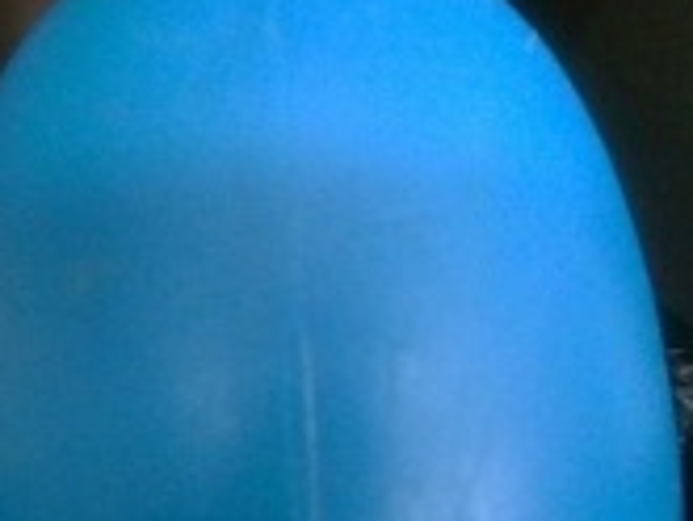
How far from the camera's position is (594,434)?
0.074 m

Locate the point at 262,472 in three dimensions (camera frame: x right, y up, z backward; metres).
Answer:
(-0.006, -0.015, -0.066)

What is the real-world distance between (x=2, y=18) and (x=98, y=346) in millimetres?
142

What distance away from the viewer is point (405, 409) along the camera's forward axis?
69 millimetres

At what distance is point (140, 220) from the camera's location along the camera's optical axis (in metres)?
0.070

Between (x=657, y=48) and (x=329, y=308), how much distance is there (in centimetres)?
4.8

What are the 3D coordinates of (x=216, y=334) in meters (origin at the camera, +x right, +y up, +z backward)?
(-0.010, -0.006, -0.068)

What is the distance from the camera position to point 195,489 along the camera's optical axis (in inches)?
2.57

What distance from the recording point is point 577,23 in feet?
0.343

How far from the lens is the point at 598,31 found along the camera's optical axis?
101mm

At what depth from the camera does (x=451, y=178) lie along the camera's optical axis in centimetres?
7.4

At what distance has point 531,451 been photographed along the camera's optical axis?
0.234ft

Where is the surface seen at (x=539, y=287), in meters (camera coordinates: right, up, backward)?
(0.014, -0.002, -0.075)

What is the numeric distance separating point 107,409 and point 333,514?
18 mm

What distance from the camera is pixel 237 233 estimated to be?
0.070 m
